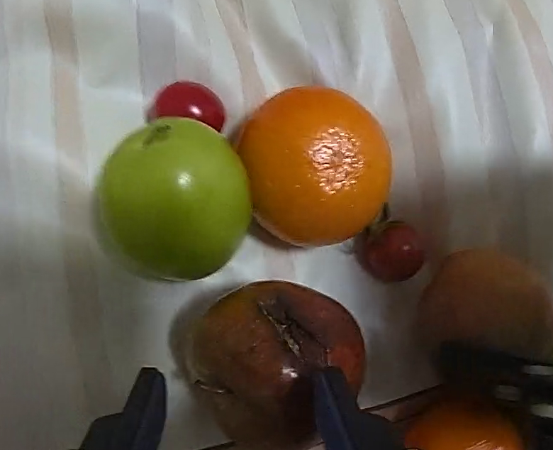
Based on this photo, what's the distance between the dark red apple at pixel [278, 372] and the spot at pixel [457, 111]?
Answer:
14.6 cm.
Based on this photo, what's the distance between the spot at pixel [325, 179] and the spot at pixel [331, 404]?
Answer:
7.5 cm.
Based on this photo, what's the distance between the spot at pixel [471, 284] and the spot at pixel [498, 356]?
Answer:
3.4 cm.
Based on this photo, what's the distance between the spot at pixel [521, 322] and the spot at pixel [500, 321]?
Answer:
0.9 cm.
